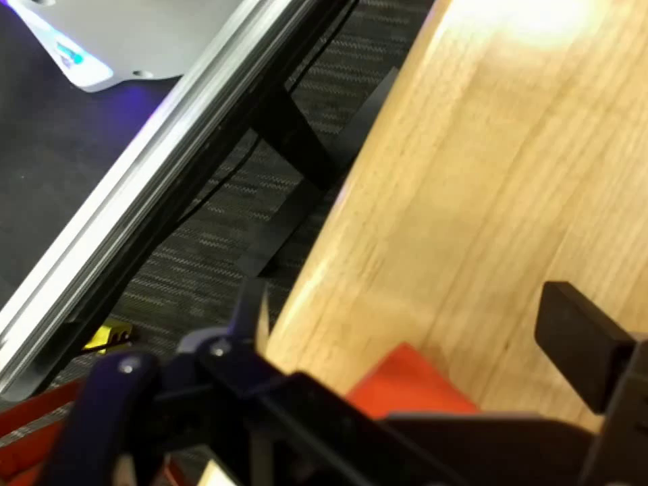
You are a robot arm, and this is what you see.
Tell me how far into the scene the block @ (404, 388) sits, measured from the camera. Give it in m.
0.143 metres
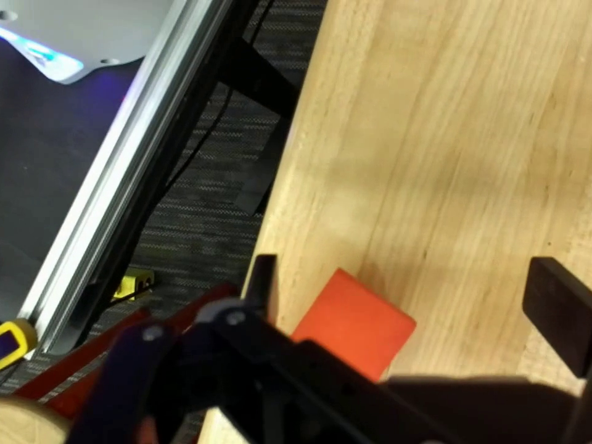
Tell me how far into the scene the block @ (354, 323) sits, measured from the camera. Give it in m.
0.173 metres
